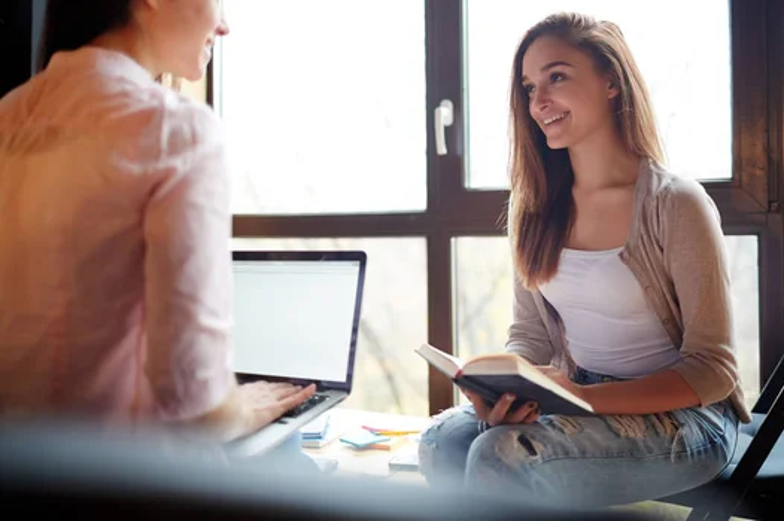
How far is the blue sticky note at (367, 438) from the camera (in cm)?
173.8
